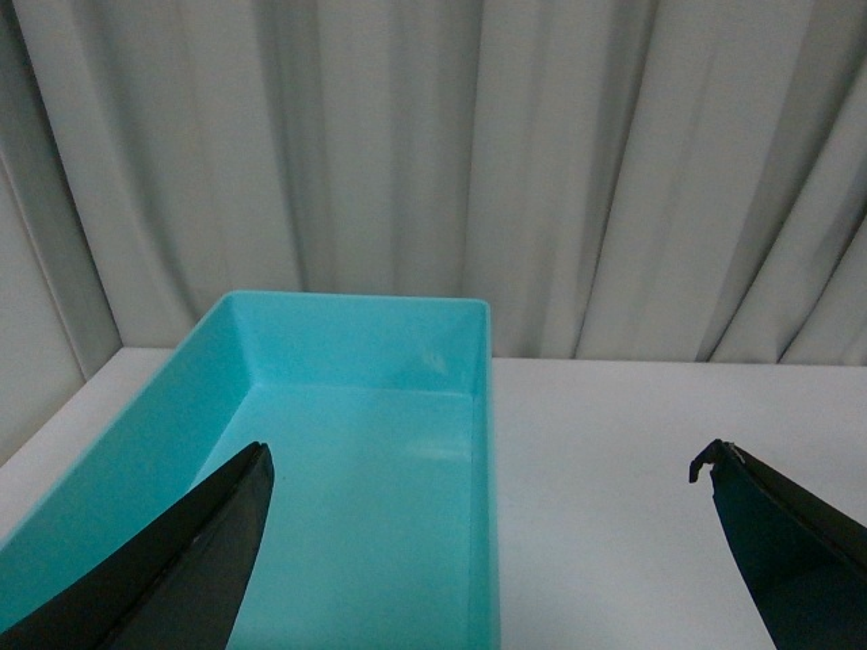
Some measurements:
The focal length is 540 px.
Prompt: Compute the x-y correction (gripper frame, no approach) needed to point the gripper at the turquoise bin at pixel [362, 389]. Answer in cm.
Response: 7.8cm left, 24.3cm down

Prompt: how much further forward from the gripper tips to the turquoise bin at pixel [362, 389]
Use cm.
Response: around 35.4cm

